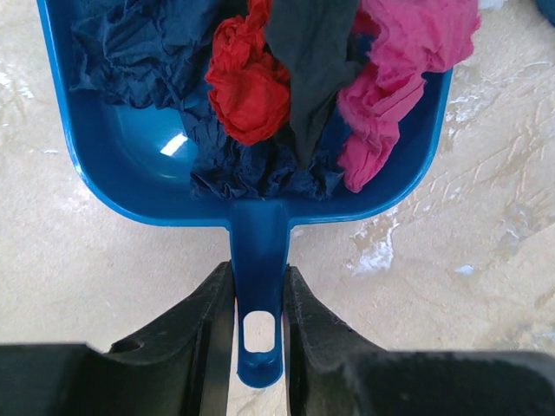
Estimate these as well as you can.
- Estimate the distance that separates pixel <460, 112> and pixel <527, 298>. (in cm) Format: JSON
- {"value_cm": 10.9}
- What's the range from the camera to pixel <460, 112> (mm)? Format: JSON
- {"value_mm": 164}
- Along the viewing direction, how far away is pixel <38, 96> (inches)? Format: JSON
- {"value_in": 6.2}
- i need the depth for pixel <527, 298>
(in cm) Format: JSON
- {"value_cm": 19.4}
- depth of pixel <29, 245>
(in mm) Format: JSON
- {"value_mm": 178}
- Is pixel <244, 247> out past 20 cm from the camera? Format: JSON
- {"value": false}
